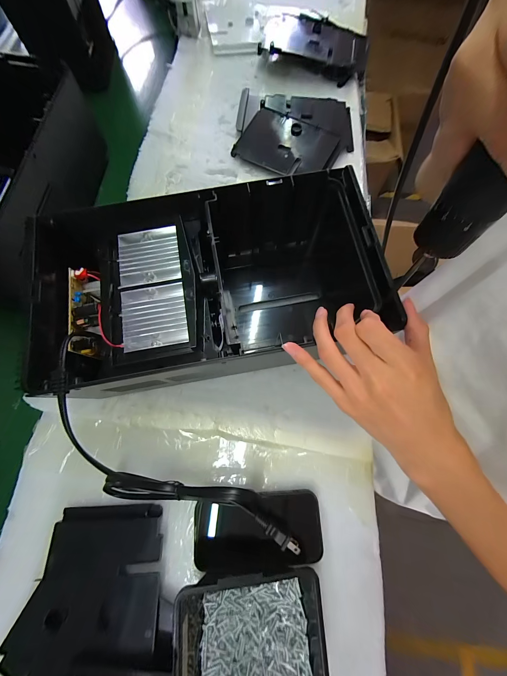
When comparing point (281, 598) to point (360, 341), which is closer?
point (360, 341)

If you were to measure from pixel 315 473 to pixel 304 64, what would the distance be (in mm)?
846

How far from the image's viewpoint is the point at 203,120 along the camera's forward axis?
513 millimetres

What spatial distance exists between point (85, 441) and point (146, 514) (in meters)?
0.12

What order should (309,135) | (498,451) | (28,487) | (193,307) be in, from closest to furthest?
(193,307) → (498,451) → (28,487) → (309,135)

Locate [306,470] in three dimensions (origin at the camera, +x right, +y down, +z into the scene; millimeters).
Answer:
(68, 171, 317)

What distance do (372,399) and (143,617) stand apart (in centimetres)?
33.1

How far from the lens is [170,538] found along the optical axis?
29.7 cm

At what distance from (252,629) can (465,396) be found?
35.8 cm

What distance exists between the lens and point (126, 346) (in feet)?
0.87

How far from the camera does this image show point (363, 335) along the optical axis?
0.19 meters

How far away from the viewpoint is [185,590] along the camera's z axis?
0.23 m

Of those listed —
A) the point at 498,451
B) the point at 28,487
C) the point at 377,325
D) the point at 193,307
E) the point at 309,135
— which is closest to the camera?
the point at 377,325

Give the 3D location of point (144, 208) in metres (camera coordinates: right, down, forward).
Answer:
(-0.120, -0.143, 0.271)

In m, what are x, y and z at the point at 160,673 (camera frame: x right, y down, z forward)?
(-0.092, 0.330, 0.241)

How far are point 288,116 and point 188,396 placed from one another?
56.5cm

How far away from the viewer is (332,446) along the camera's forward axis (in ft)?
1.04

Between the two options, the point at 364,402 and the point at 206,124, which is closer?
the point at 364,402

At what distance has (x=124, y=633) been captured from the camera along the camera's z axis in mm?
254

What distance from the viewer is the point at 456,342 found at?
300 mm

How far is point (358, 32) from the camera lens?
0.64 metres

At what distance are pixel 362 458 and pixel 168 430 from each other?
10.10 inches
